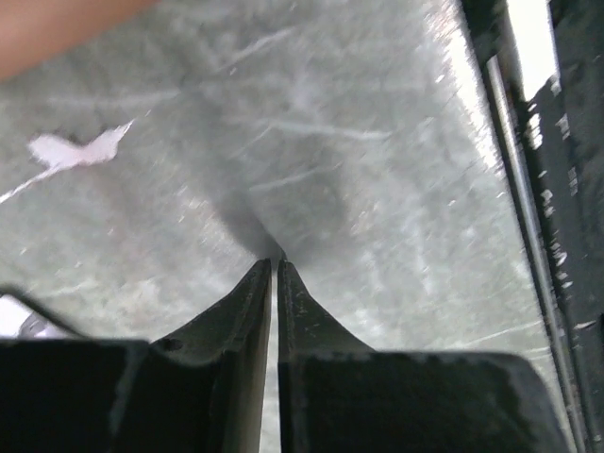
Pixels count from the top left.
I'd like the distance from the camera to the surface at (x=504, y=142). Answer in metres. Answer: 0.133
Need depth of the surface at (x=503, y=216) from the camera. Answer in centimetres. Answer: 14.6
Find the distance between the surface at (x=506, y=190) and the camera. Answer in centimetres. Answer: 14.1
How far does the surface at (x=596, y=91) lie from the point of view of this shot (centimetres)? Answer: 12.5
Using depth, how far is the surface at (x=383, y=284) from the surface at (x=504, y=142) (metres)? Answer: 0.065
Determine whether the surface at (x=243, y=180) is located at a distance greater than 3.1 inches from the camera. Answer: Yes.
